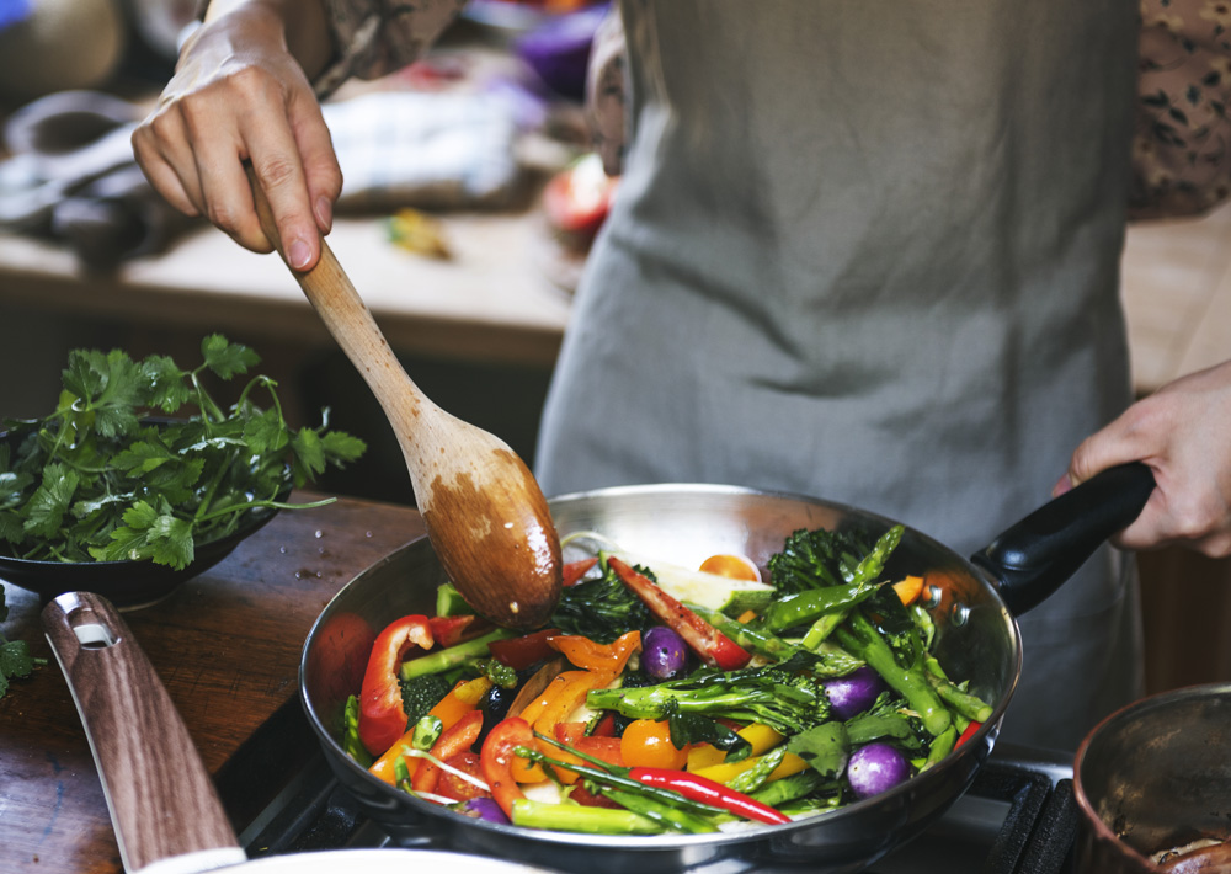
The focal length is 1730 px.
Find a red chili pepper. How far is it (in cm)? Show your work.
Location: (709, 793)
Opposite edges: (633, 768), (789, 820)
Size in pixels = √((789 - 633)² + (820 - 768)²) = 164 px
True size ≈ 5.6 cm
Distance = focal length × true size / size in pixels = 1730 × 5.6 / 164 = 59.1 cm
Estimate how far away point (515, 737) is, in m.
0.608
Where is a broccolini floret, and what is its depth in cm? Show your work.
Location: (729, 698)
Opposite edges: (586, 698), (827, 698)
Size in pixels = 827 - 586 = 241 px
True size ≈ 8.7 cm
Distance = focal length × true size / size in pixels = 1730 × 8.7 / 241 = 62.5 cm
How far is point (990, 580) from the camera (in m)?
0.647
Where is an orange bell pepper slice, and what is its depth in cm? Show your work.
Location: (441, 712)
Opposite edges: (376, 776), (485, 677)
Size in pixels = √((485 - 376)² + (776 - 677)²) = 147 px
True size ≈ 5.5 cm
Distance = focal length × true size / size in pixels = 1730 × 5.5 / 147 = 64.7 cm
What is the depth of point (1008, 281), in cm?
85.6
